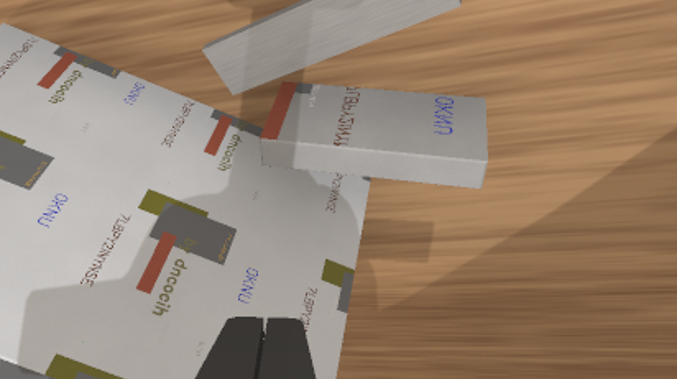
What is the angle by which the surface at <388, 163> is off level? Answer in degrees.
0

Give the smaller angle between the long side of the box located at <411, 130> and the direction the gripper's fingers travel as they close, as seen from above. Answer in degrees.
1

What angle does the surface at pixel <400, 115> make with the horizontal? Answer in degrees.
90

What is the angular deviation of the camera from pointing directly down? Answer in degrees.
43

